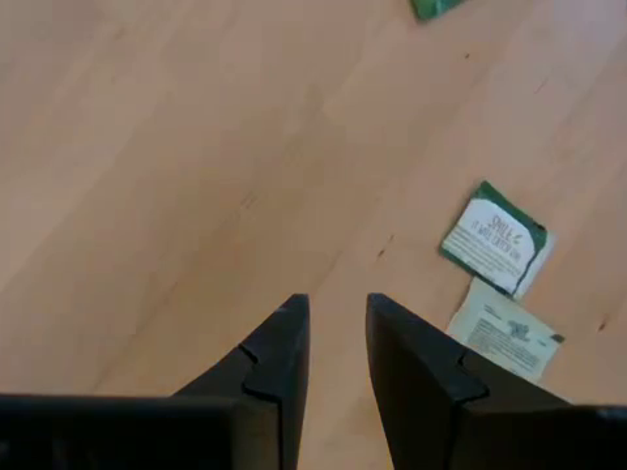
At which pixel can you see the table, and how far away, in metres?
(60, 156), 0.145 metres

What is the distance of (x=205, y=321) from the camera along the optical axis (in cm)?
16.5

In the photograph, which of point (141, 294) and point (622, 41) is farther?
point (622, 41)

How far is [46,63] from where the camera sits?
0.141 meters

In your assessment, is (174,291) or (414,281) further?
(414,281)

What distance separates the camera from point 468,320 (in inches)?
7.97

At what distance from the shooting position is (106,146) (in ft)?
0.490

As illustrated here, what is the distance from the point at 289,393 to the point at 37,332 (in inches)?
4.93

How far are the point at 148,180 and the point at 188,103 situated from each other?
0.108 feet

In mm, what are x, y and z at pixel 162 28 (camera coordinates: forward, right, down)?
(153, -56, -77)

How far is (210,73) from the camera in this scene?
6.28 inches

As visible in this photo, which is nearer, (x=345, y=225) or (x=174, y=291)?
(x=174, y=291)

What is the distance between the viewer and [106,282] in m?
0.152

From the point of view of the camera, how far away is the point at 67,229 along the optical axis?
0.147 metres

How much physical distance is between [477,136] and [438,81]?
0.031 metres

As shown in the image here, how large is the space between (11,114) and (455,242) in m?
0.184

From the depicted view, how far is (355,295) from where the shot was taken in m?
0.184

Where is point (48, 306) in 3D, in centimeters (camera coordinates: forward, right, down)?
(14.7, -9.6, 2.6)
